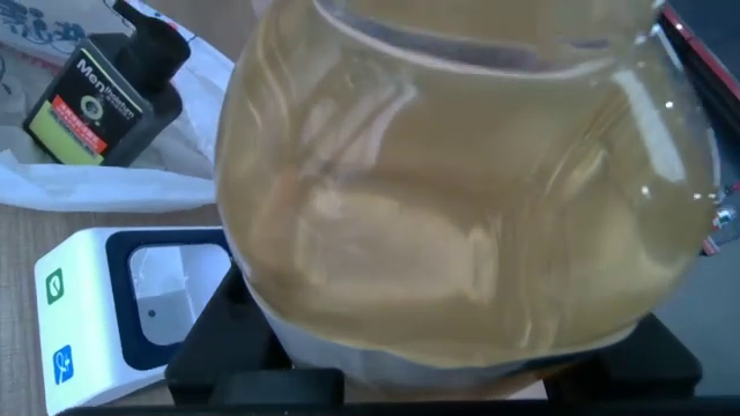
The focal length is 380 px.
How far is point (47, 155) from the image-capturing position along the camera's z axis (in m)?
0.276

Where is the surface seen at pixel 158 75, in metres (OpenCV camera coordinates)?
(-0.140, -0.087, 0.248)

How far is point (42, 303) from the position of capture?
0.224m

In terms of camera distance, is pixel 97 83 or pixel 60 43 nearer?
pixel 97 83

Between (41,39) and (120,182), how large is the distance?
174mm

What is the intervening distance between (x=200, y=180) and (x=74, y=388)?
0.480 feet

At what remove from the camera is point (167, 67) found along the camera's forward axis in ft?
0.808

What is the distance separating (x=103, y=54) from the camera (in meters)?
0.241

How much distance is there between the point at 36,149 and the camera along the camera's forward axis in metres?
0.270

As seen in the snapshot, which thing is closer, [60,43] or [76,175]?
[76,175]

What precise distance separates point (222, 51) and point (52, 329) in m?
0.463

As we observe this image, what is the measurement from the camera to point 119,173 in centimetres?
23.7

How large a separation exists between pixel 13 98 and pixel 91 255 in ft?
0.529

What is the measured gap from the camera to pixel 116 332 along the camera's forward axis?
0.673 ft

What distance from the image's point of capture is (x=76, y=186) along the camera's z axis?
21.6cm

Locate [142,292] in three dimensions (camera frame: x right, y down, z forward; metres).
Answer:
(-0.138, 0.053, 0.227)

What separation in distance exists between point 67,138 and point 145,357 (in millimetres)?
172

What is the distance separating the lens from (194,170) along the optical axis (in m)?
0.358

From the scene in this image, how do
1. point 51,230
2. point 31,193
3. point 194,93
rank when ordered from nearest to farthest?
point 31,193
point 51,230
point 194,93

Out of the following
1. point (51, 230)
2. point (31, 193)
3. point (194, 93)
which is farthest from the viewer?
point (194, 93)

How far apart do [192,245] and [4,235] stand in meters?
0.108

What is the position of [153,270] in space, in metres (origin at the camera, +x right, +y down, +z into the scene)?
(-0.138, 0.042, 0.239)

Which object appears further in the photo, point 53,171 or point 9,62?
point 9,62
